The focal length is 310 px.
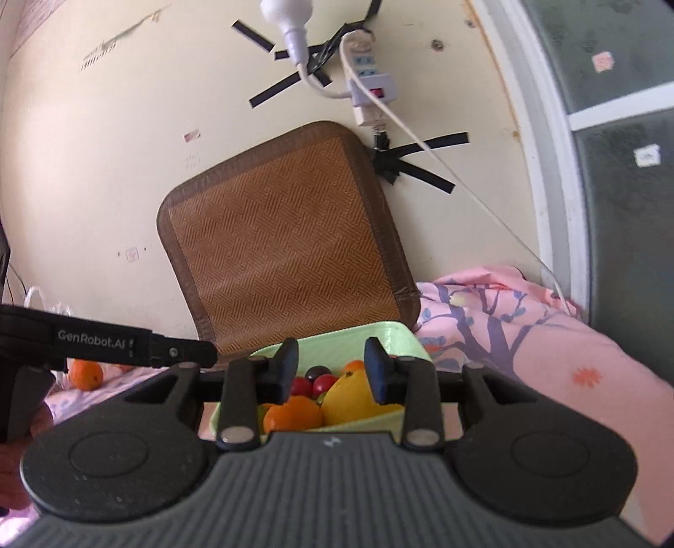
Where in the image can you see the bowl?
[379, 333]

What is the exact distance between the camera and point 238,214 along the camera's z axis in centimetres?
48.7

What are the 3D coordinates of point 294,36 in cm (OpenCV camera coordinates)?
(-5.1, -33.3, 35.1)

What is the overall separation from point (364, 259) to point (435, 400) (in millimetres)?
406

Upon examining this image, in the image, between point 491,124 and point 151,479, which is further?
point 491,124

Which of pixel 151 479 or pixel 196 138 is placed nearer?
pixel 151 479

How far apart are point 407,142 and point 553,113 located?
0.790 ft

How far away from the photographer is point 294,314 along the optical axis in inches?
19.87

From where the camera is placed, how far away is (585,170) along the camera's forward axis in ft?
1.011

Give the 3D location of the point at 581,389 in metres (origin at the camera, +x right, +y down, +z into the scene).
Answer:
(0.208, 0.097, 0.185)

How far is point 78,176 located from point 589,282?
0.994 meters

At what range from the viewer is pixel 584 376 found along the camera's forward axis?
7.78 inches

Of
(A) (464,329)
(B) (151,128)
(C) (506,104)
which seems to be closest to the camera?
(A) (464,329)

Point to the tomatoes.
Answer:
(322,382)

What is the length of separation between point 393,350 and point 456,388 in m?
0.235

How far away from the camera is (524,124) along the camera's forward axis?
1.325ft

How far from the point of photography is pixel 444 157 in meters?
0.456

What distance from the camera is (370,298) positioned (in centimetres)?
48.6

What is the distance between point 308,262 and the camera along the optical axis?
484 mm
